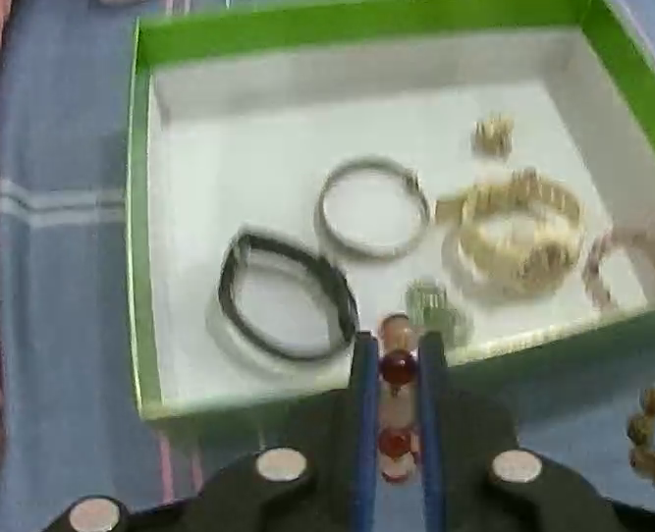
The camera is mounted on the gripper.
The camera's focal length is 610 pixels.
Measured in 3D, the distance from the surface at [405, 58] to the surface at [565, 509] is 316 mm.
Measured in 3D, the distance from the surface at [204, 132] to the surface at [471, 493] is 304 mm.
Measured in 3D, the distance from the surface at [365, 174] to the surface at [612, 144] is 152 mm.
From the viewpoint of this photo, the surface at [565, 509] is 68 mm away.
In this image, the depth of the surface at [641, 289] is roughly 299 mm.
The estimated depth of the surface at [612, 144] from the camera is 332 mm.
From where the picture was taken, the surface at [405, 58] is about 343 mm away.
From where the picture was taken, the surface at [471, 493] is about 77 mm away.
